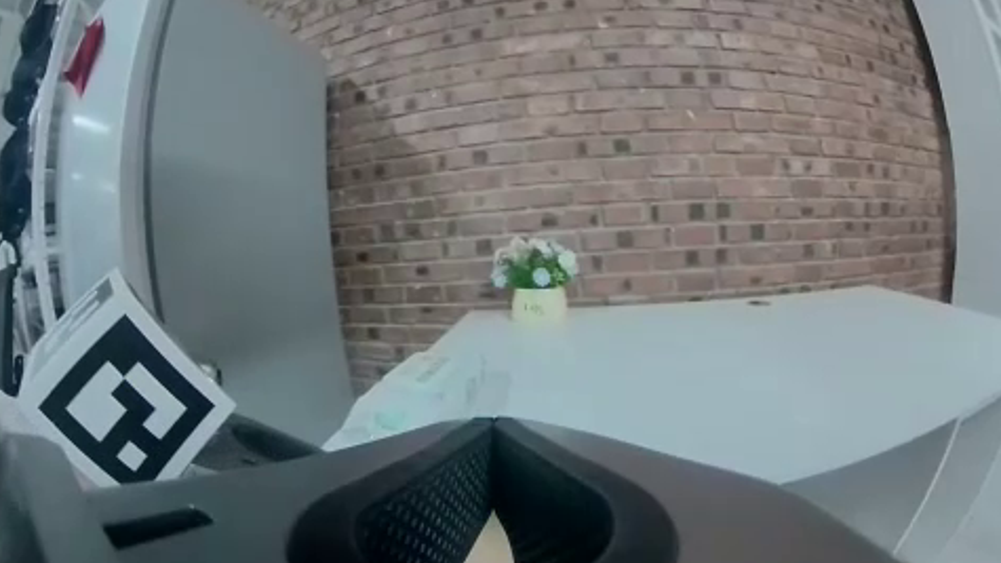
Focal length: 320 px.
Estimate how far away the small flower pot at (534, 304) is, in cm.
70.2
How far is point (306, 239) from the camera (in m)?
0.711
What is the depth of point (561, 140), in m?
0.760
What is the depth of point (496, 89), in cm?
76.6
